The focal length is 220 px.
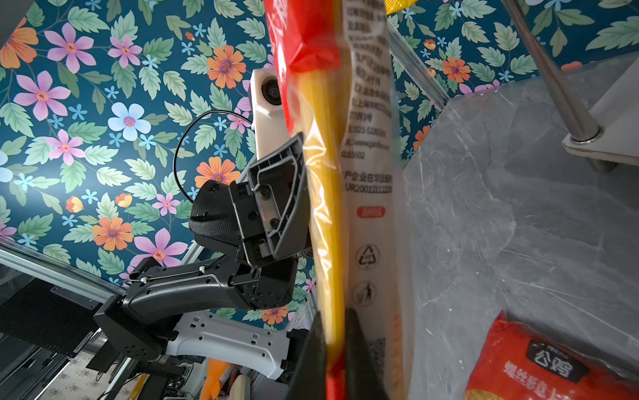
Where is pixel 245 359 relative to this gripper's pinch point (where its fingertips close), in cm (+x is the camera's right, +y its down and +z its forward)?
(-14.7, 21.6, 29.2)

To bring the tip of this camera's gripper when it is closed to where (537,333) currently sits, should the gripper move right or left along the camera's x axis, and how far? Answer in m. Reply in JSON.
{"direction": "right", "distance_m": 0.244}

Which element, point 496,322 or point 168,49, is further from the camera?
point 168,49

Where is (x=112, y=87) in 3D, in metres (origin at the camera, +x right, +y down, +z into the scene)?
(-0.531, -0.244, 0.546)

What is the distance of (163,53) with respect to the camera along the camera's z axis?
0.564 m

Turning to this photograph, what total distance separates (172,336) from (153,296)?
0.101 metres

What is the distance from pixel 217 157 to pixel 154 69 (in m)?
0.242

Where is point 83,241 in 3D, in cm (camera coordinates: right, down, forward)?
(-63.4, 11.2, 57.5)

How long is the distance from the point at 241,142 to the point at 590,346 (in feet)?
2.427

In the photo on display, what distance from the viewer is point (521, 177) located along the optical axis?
408mm

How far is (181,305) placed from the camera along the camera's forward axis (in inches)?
11.47

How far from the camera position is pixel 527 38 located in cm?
23.2

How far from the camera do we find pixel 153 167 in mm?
596

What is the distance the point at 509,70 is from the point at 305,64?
2.380 ft

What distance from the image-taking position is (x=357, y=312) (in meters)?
0.079

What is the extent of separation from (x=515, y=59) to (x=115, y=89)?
974mm

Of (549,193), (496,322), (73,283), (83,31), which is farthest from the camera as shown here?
(73,283)

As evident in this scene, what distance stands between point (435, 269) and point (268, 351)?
351 millimetres

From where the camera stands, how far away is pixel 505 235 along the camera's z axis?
379 millimetres

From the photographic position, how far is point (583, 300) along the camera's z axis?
26.8cm

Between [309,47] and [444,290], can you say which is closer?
[309,47]

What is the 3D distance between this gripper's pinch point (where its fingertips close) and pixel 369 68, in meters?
0.095

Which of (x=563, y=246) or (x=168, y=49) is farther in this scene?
(x=168, y=49)

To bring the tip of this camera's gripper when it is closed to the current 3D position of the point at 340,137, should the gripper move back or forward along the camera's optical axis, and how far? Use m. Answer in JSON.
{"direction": "back", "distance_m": 0.021}

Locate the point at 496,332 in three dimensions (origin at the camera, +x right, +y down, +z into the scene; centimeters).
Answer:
(21.8, 16.9, 29.3)

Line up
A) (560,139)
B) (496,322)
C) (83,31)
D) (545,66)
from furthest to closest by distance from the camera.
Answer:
1. (83,31)
2. (560,139)
3. (496,322)
4. (545,66)

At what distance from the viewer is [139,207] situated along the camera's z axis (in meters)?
0.599
